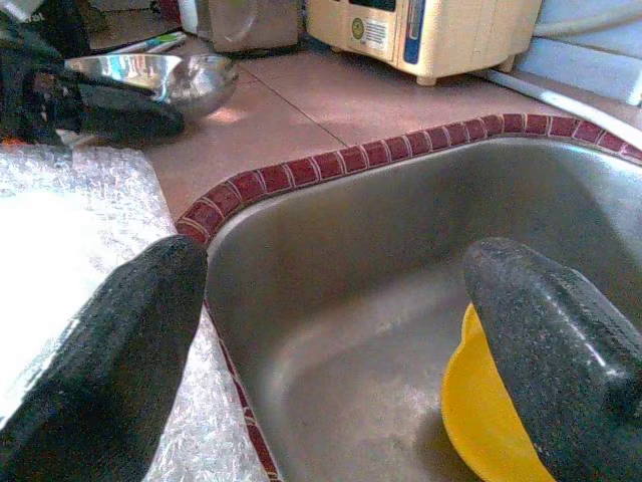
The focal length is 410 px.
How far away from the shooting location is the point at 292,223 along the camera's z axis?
10.62 inches

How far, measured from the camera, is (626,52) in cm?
34.1

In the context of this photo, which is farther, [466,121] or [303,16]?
[303,16]

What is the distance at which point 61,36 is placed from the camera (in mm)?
420

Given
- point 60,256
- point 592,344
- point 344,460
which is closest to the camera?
point 592,344

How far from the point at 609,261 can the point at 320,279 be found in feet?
0.738

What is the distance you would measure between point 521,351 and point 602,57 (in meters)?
0.399

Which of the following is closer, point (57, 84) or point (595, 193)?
point (57, 84)

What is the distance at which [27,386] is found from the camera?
5.2cm

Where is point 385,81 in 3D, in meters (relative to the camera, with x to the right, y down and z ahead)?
(0.067, -0.153, 0.400)

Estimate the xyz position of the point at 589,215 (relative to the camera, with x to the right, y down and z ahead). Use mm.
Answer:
(212, -16, 312)

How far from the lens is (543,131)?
0.321 m

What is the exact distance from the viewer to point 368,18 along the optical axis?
37.1cm

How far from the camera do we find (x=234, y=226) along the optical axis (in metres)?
0.238

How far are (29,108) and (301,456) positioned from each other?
265mm

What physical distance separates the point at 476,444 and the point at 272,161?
229mm

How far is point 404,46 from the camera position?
34.5 cm

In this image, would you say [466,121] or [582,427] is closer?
[582,427]

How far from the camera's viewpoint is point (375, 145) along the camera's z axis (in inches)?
11.38

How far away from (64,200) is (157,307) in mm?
142

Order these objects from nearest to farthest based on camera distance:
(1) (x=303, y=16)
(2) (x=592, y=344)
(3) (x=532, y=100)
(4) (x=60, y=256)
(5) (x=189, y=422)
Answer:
(2) (x=592, y=344), (5) (x=189, y=422), (4) (x=60, y=256), (3) (x=532, y=100), (1) (x=303, y=16)

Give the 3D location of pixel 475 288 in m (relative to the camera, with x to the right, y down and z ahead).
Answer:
(0.036, 0.012, 0.093)

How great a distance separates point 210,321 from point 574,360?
10.6 centimetres
